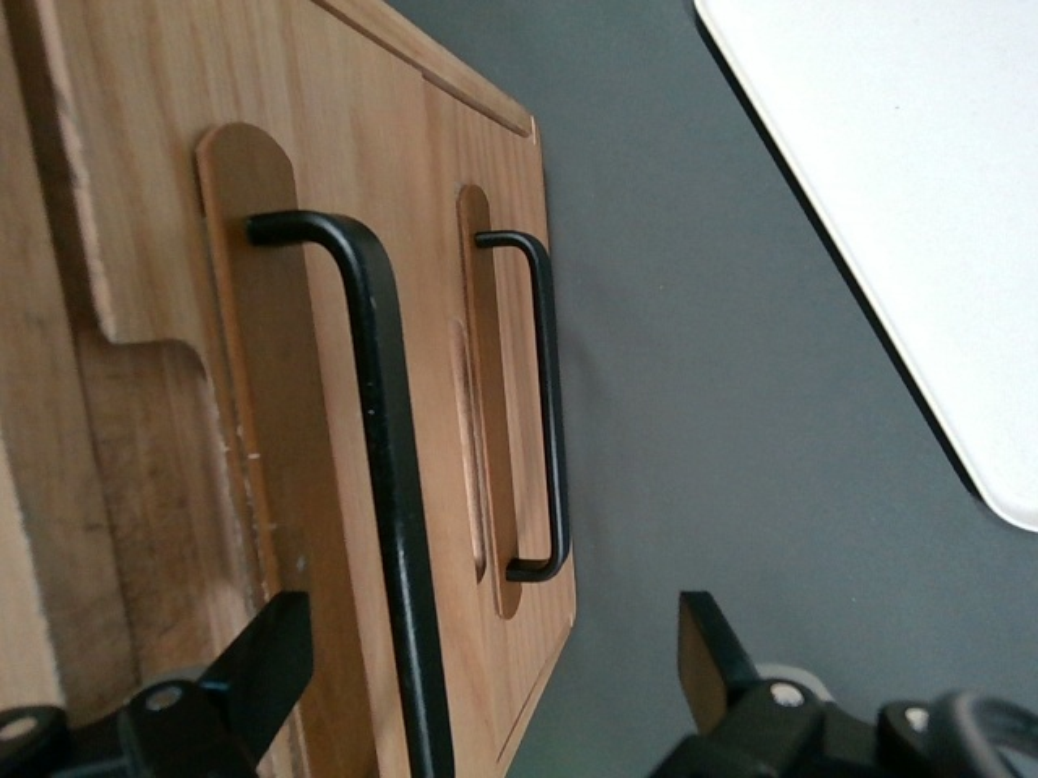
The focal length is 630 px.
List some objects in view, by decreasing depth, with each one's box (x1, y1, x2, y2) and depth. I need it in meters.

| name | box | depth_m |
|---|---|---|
| white board | [696, 0, 1038, 532] | 0.340 |
| wooden cabinet | [0, 0, 574, 778] | 0.128 |

